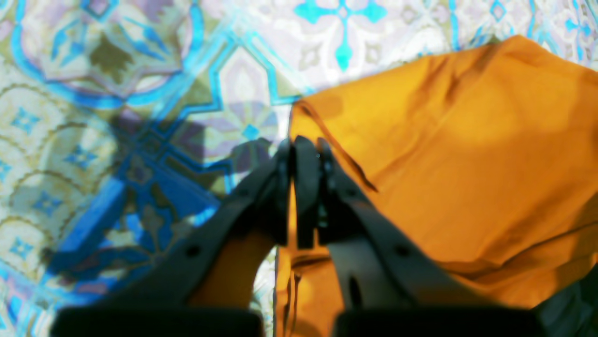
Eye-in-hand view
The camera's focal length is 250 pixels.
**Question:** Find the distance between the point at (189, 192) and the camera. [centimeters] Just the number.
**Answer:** 14

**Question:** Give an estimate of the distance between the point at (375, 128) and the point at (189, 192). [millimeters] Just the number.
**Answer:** 122

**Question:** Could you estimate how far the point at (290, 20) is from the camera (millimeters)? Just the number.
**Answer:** 140

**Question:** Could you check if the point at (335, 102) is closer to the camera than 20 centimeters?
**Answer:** yes

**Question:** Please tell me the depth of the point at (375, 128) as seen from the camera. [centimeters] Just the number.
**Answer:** 17

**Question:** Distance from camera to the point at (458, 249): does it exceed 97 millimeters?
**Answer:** yes

